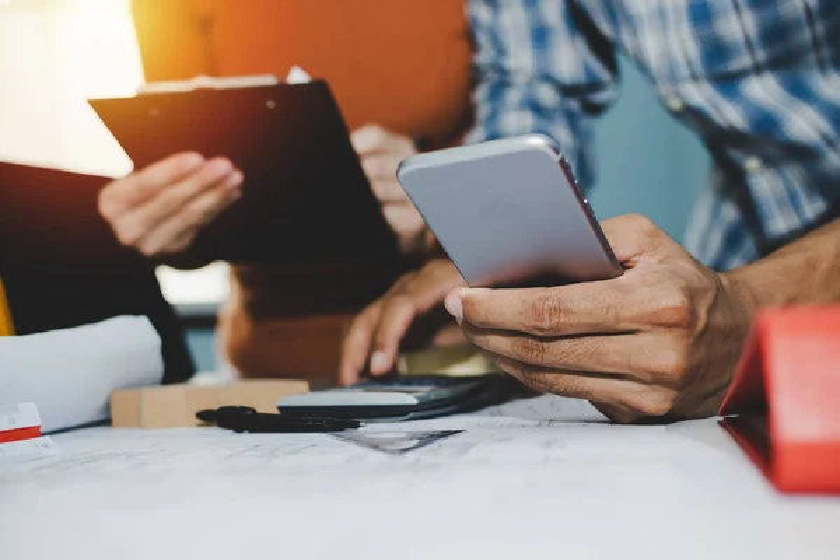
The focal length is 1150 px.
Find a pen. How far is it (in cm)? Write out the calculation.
Location: (270, 422)
Edge pixels: (196, 416), (360, 426)
Apparent size = sqrt((360 - 196)^2 + (426 - 416)^2) = 164 px
Real size ≈ 9.9 cm
Distance from the camera = focal length * real size / apparent size = 1150 * 9.9 / 164 = 69.4 cm
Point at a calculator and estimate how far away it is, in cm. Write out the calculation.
Location: (401, 396)
Edge pixels: (277, 408), (515, 385)
Apparent size = sqrt((515 - 277)^2 + (408 - 385)^2) = 239 px
Real size ≈ 14.9 cm
Distance from the camera = focal length * real size / apparent size = 1150 * 14.9 / 239 = 71.7 cm
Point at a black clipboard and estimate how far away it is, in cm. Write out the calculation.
Location: (275, 167)
Edge pixels: (93, 100), (398, 251)
Apparent size = sqrt((398 - 93)^2 + (251 - 100)^2) = 340 px
Real size ≈ 25.2 cm
Distance from the camera = focal length * real size / apparent size = 1150 * 25.2 / 340 = 85.2 cm
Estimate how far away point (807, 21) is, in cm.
92.7
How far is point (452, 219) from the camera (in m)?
0.624
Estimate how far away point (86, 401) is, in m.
0.764
